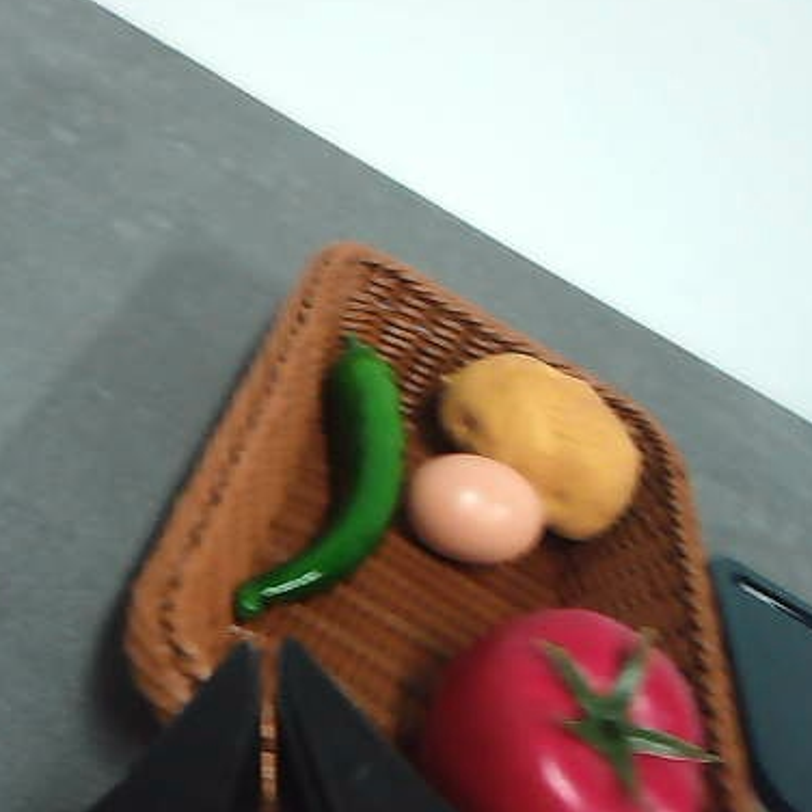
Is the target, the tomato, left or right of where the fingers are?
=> To line up with the tomato, the gripper must shift right.
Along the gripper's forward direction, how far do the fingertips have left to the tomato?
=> For the fingertips to be even with the tomato, the arm must advance 10.7 cm.
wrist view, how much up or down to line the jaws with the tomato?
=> From the hand camera's perspective, the tomato is offset from the gripper centerline by 11.2 cm down.
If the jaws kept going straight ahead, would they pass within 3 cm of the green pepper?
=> No.
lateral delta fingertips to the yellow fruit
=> The horizontal offset in the image from the tool tip to the yellow fruit is 10.3 cm right.
